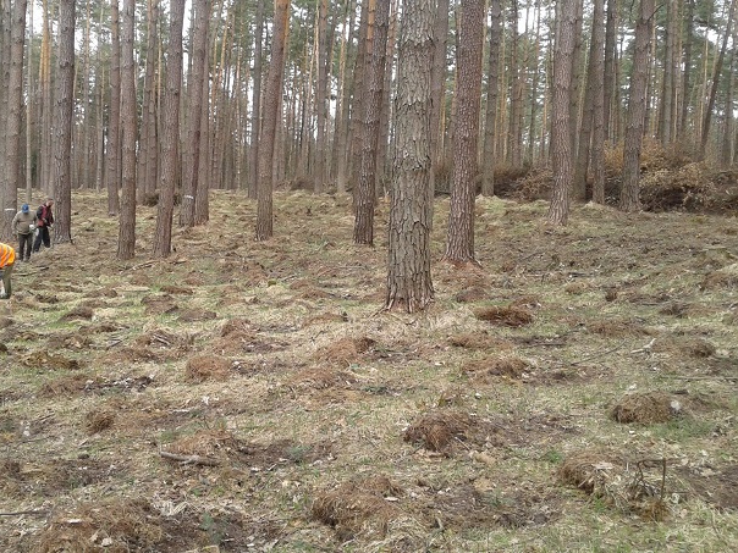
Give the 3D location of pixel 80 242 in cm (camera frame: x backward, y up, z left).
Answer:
(-1673, 97, 820)

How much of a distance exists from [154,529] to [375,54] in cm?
1188

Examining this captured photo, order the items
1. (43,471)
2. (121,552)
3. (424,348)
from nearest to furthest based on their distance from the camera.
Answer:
1. (121,552)
2. (43,471)
3. (424,348)

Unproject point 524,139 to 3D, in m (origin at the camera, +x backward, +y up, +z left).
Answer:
(-52.86, 12.12, -13.79)

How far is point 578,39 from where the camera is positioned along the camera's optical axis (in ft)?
50.9

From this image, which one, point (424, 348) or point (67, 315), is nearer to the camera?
point (424, 348)

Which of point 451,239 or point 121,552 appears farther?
point 451,239

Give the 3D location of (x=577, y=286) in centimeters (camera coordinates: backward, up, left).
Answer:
(-845, -14, -294)

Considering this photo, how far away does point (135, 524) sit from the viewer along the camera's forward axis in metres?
3.04

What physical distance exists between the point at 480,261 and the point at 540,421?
6.87 meters

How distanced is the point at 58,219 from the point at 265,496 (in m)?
14.8

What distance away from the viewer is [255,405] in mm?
4930

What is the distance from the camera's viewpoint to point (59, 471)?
3.80 metres

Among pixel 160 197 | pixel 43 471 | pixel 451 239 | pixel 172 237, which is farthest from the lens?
pixel 172 237

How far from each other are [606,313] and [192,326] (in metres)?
5.19

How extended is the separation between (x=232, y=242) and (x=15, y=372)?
10035mm

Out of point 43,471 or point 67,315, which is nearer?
point 43,471

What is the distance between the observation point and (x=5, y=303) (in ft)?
30.5

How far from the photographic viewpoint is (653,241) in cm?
1118

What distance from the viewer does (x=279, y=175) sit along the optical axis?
34.0 m

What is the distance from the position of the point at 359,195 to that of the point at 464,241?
405cm

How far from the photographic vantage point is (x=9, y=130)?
48.0 ft

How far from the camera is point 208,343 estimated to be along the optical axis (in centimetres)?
691
